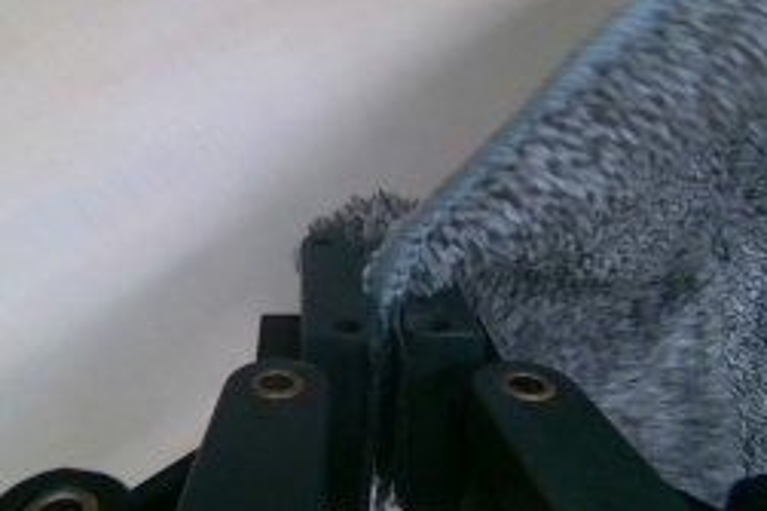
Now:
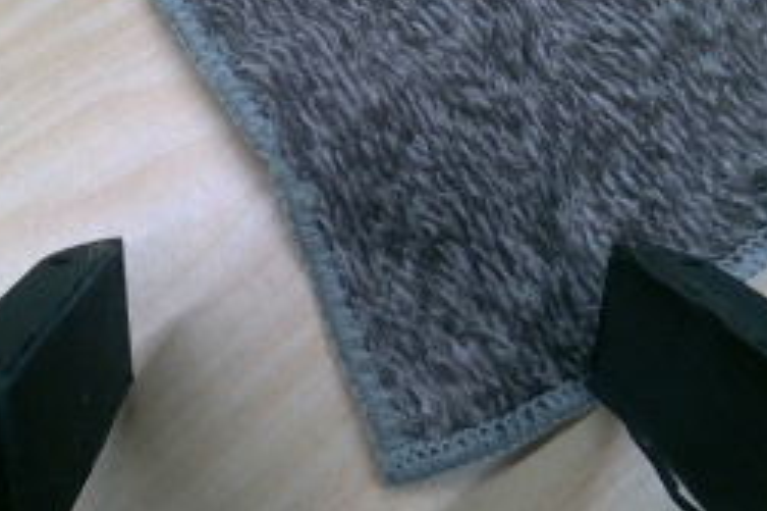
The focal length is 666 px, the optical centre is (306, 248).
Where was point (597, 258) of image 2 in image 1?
out of view
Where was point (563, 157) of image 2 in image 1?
out of view
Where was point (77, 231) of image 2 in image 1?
out of view
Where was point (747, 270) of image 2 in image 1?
out of view
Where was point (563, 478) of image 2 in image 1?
out of view
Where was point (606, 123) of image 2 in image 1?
out of view
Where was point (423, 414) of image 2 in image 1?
out of view
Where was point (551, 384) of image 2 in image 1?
out of view
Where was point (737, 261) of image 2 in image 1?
out of view
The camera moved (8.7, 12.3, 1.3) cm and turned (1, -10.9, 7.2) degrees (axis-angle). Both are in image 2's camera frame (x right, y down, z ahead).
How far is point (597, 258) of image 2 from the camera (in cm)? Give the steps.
In image 1: out of view, so can't triangulate
Estimated depth ≈ 9.8 cm
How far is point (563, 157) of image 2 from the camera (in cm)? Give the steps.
In image 1: out of view, so can't triangulate
Estimated depth ≈ 10.3 cm
